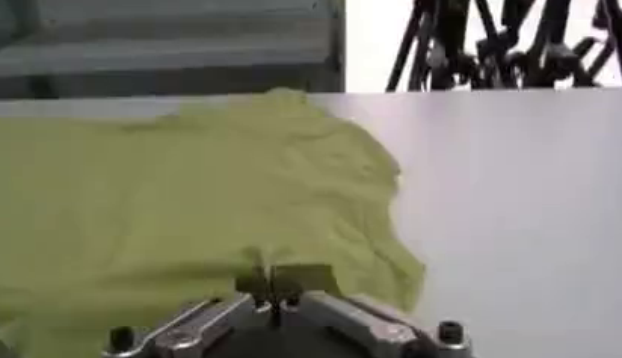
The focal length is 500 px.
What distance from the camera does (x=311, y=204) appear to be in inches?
15.91

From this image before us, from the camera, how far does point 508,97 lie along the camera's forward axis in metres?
0.597

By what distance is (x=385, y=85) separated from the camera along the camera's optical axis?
152.8cm

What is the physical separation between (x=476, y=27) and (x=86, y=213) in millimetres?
1116

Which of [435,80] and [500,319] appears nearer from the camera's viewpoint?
[500,319]

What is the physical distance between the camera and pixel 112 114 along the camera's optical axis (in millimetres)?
601

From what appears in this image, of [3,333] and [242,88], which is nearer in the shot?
[3,333]

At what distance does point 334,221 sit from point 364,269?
0.202 feet

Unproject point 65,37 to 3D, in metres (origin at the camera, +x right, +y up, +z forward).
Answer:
(-0.674, 0.389, 1.304)

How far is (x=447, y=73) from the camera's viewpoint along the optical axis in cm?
113.3

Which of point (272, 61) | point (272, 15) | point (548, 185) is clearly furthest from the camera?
point (272, 15)

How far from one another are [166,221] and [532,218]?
27.5 cm

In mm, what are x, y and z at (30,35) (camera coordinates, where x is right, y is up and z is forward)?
(-809, 414, 1359)

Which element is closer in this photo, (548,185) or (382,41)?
(548,185)

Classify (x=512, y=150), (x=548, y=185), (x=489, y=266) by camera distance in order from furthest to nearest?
(x=512, y=150), (x=548, y=185), (x=489, y=266)

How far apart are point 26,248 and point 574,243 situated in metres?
0.391

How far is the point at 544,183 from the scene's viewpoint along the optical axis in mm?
424

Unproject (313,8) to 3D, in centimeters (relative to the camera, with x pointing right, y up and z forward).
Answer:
(0.3, 47.2, 139.3)

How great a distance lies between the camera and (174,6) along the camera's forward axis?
1.411 m

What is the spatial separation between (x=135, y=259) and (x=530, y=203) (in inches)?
11.78

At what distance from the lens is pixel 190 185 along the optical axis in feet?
1.437

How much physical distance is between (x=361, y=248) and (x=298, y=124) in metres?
0.228

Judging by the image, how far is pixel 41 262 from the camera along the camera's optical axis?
0.343 m
